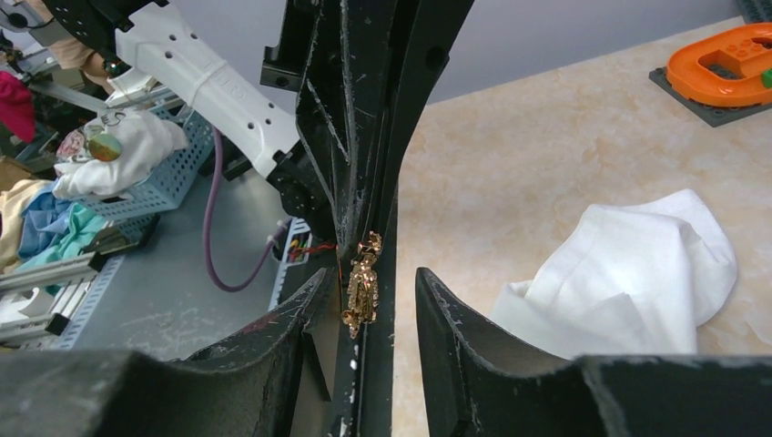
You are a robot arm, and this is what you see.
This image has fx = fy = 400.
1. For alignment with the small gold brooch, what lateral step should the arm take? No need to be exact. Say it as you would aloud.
Left five millimetres.
